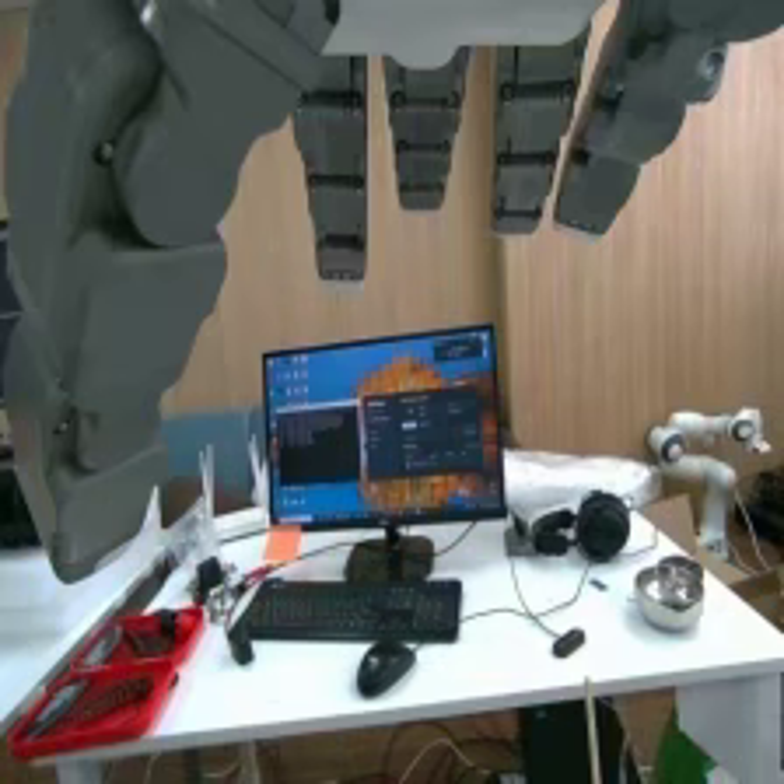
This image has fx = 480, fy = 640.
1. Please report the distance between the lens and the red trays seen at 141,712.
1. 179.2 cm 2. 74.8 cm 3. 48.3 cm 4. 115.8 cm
2
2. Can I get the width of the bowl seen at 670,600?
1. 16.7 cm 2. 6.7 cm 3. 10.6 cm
3
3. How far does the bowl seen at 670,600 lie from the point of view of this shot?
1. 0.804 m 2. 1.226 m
1
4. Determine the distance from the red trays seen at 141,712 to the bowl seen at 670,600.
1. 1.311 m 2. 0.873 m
2
